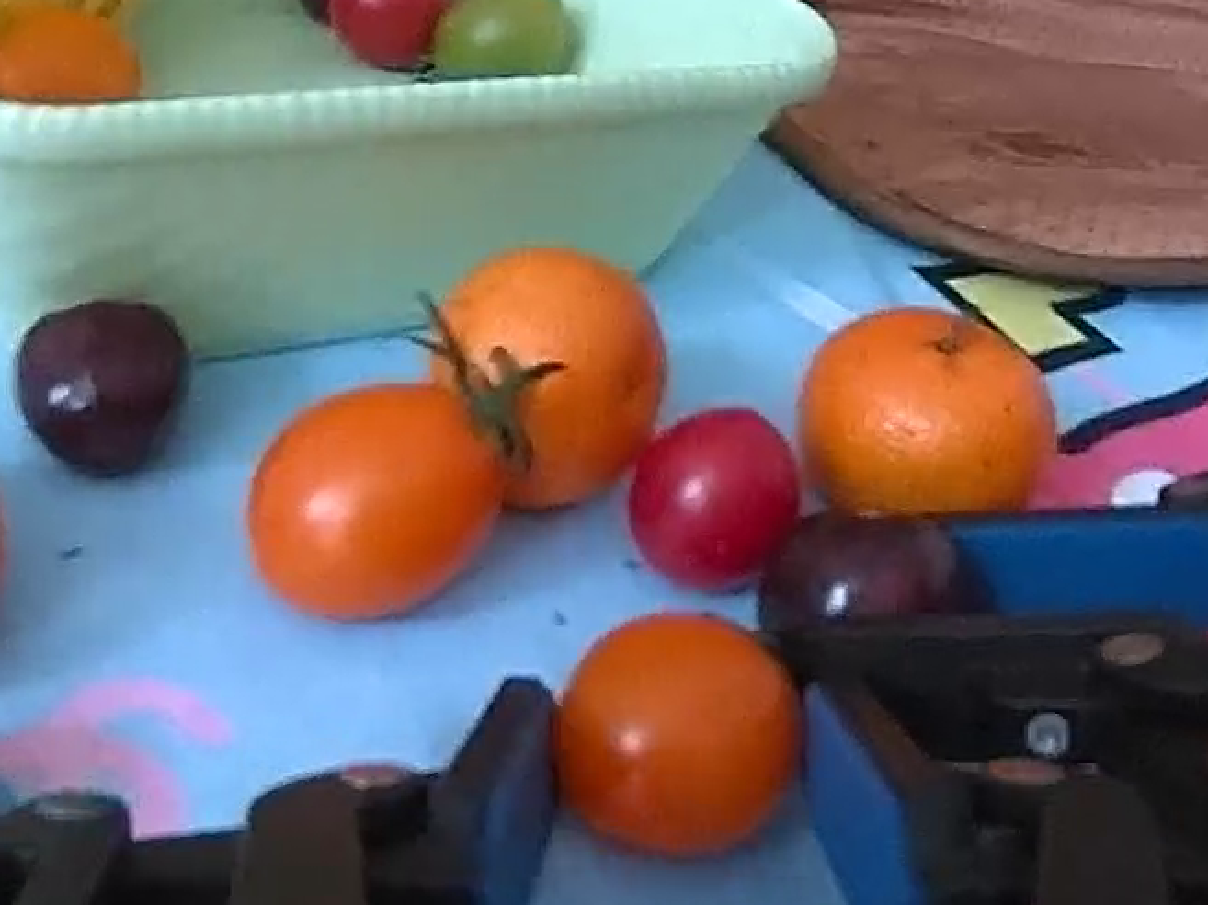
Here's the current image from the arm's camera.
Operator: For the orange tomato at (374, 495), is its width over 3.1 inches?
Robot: No.
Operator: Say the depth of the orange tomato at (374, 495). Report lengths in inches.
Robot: Around 6 inches.
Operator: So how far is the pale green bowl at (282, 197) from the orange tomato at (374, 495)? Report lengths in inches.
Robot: Around 2 inches.
